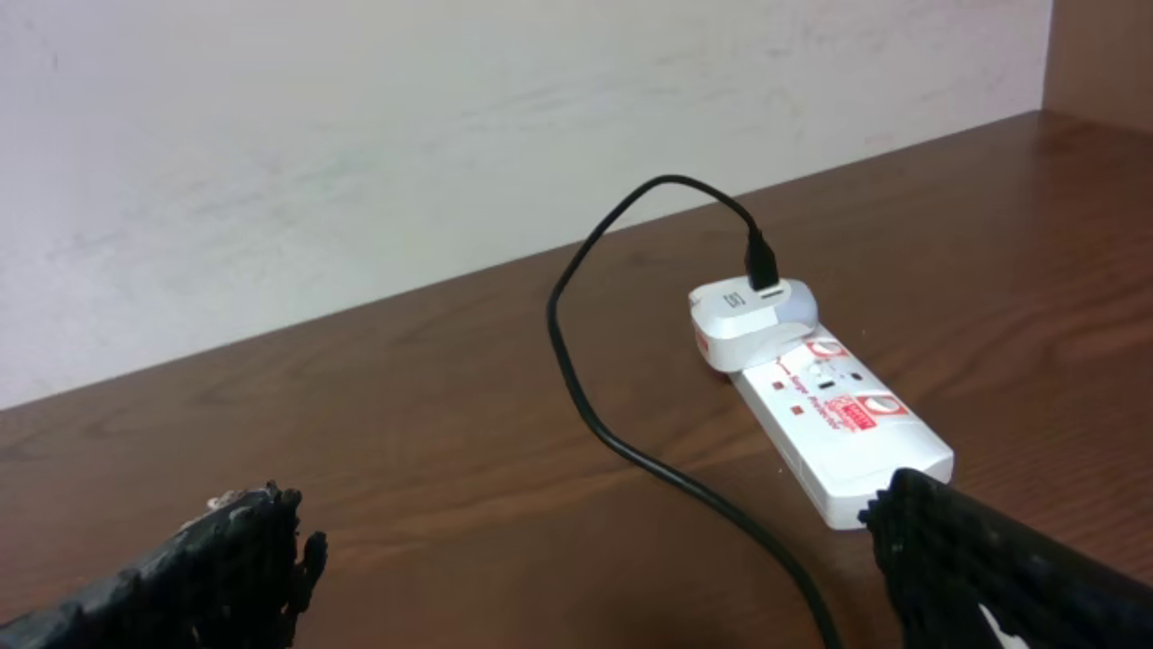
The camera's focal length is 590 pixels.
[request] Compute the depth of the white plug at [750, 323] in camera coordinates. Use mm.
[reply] 333 mm
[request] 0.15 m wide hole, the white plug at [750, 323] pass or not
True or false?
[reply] true
